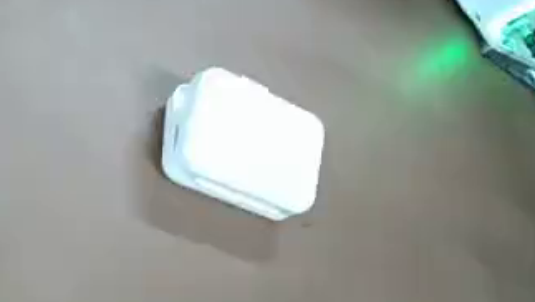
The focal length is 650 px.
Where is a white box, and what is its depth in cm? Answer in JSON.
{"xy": [240, 143], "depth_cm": 41.7}
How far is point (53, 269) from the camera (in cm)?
34.8
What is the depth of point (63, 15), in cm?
44.2
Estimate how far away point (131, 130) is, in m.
0.428
